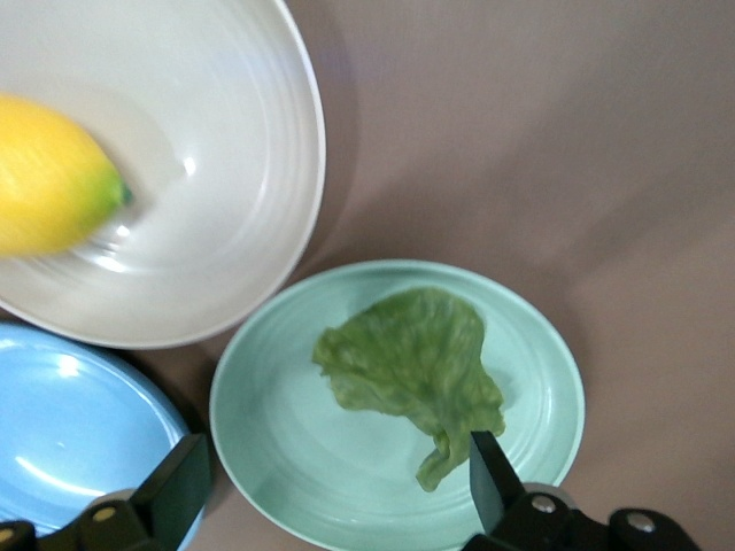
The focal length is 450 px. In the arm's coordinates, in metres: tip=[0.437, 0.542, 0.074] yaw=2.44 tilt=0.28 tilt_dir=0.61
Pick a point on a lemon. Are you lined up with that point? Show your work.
Lemon: pixel (62, 188)
Going straight down, the gripper lands at: (356, 349)
Error right in the image: about -0.109 m
Error up in the image: about 0.085 m
Image right, in the arm's axes = (cos(yaw), sin(yaw)) = (cos(2.44), sin(2.44)) = (-0.764, 0.645)
Image up, in the arm's axes = (-sin(yaw), cos(yaw)) = (-0.645, -0.764)
Move = error right * image right + error up * image up = -0.109 * (-0.764, 0.645) + 0.085 * (-0.645, -0.764) = (0.028, -0.135) m
New position = tip + move = (0.437, 0.542) + (0.028, -0.135) = (0.465, 0.407) m
Distance to move = sqrt(0.028^2 + (-0.135)^2) = 0.138 m
Lined up (within 0.02 m)? 0.138 >= 0.02, so no
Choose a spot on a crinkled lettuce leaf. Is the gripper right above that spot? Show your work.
Crinkled lettuce leaf: pixel (404, 356)
Going straight down, the gripper lands at: (356, 349)
Error right in the image: about 0.024 m
Error up in the image: about -0.002 m
Image right, in the arm's axes = (cos(yaw), sin(yaw)) = (cos(2.44), sin(2.44)) = (-0.764, 0.645)
Image up, in the arm's axes = (-sin(yaw), cos(yaw)) = (-0.645, -0.764)
Move = error right * image right + error up * image up = 0.024 * (-0.764, 0.645) + (-0.002) * (-0.645, -0.764) = (-0.017, 0.017) m
New position = tip + move = (0.437, 0.542) + (-0.017, 0.017) = (0.420, 0.559) m
Distance to move = sqrt((-0.017)^2 + 0.017^2) = 0.024 m
Lined up (within 0.02 m)? 0.024 >= 0.02, so no
